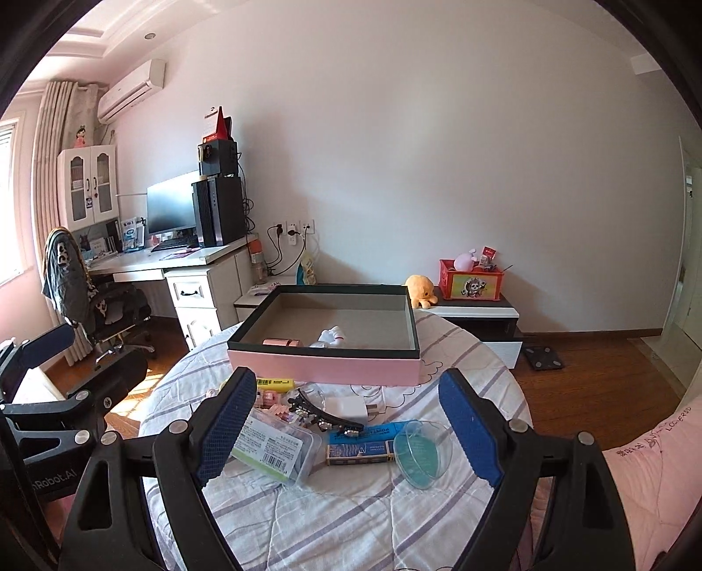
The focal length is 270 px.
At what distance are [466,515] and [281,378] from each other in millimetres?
296

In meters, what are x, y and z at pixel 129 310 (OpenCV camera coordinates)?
(-1.453, 0.062, 1.393)

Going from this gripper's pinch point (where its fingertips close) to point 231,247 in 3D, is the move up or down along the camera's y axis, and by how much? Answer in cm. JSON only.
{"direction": "up", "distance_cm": 31.1}

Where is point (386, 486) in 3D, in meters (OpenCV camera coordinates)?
(0.039, 0.179, 0.215)

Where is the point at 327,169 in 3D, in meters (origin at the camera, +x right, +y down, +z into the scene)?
(-0.100, -0.724, 1.370)

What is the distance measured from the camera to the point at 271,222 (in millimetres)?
1529

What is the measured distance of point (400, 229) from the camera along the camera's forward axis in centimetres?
144.2

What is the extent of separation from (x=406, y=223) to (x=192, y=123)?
1588 mm

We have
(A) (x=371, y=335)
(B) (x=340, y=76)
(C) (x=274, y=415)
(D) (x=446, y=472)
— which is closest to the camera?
(D) (x=446, y=472)

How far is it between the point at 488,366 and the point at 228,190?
1.418m

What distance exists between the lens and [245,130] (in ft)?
4.344

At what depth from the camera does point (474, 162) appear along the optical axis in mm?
1229

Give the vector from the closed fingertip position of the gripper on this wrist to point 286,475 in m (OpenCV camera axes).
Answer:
(-0.055, 0.122, 0.077)

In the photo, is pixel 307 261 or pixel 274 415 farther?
pixel 307 261

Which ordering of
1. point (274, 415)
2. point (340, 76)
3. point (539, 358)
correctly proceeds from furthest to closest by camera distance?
point (539, 358) → point (340, 76) → point (274, 415)

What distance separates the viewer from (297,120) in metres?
1.273

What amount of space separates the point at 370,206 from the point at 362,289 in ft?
3.284

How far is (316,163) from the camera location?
1362 mm

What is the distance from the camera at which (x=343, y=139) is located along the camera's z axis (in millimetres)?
1292

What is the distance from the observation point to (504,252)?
54.57 inches

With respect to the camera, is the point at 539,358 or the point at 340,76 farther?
the point at 539,358

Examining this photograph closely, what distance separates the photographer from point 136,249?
5.475 ft

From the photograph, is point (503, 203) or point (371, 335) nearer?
point (371, 335)

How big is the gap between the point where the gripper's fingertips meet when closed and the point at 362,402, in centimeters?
19.9

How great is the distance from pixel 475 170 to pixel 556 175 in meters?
0.577

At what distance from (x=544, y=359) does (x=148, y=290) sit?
10.141 feet

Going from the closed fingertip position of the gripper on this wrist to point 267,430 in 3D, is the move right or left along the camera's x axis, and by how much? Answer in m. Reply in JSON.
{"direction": "left", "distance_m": 0.076}
